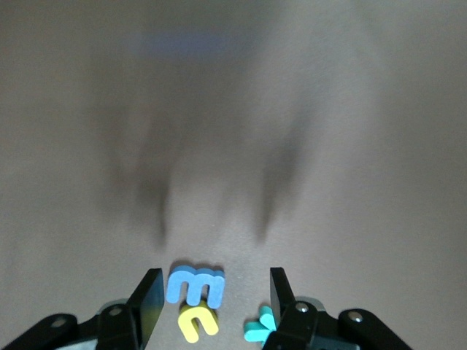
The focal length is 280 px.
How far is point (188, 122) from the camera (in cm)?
17.4
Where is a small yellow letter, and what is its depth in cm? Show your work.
Pixel: (188, 326)
Endpoints: (180, 328), (215, 313)
Span in the image = √((215 - 180)² + (328 - 313)²) = 38 px
True span ≈ 2.4 cm
Depth = focal length · true span / span in the image = 280 · 2.4 / 38 = 17.7 cm
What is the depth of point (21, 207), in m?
0.175
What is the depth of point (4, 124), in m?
0.166
